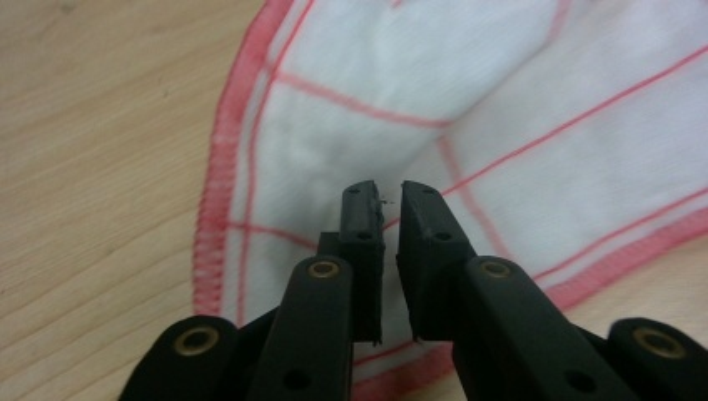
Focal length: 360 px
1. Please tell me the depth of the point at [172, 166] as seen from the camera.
14.5 centimeters
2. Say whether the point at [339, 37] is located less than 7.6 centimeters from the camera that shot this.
Nope
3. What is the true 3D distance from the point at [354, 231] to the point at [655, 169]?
10.6 centimeters
